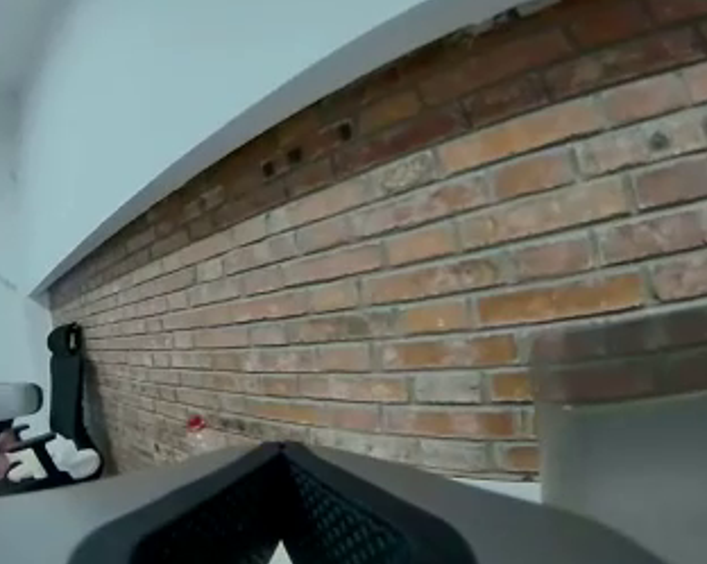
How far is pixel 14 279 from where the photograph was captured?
68.63 inches

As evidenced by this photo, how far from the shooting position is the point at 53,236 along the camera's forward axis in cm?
120.4

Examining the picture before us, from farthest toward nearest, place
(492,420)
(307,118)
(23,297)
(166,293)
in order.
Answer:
(23,297) → (166,293) → (307,118) → (492,420)

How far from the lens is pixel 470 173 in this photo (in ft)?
1.639

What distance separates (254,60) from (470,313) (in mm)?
541

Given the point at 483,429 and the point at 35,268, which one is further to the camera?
the point at 35,268

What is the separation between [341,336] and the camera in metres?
0.638

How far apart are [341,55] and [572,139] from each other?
1.123 ft

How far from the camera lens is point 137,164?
2.377 feet

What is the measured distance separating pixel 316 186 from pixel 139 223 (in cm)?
74.3

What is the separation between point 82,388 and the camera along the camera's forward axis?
1303 millimetres

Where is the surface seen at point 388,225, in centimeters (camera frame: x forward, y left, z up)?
(57.2, -6.0, 9.4)

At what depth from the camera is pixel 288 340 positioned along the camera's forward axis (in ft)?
2.316

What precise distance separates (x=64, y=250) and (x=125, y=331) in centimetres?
45.9

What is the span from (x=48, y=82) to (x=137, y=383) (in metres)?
1.686

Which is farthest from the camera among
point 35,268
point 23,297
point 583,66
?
point 23,297

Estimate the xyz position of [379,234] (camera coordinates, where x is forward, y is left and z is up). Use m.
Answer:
(0.583, -0.045, 0.081)

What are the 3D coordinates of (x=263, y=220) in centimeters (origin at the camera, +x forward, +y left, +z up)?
(71.1, 19.1, 13.3)

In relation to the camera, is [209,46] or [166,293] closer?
[209,46]

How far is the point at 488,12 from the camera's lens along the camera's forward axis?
0.400 metres

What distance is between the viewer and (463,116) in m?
0.491

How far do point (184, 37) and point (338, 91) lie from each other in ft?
1.258

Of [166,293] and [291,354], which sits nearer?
[291,354]
